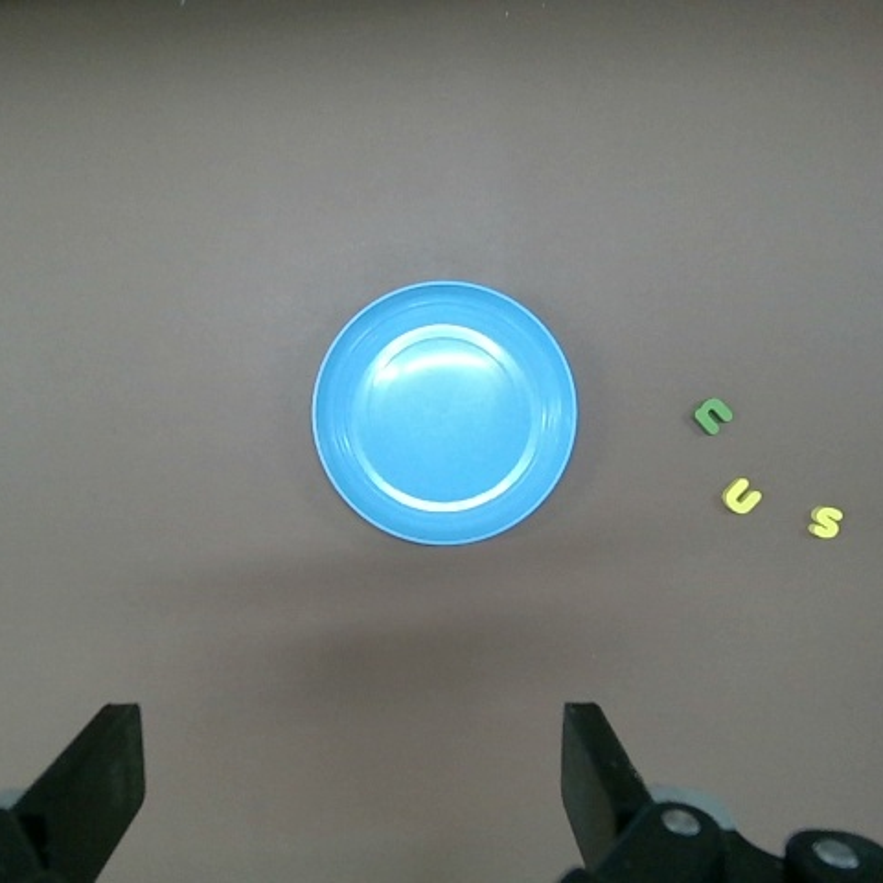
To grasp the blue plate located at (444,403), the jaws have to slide right.
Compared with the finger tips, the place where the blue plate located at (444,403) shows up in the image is higher.
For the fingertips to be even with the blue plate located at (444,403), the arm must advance 15 in.
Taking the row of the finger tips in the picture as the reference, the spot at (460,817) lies below it.
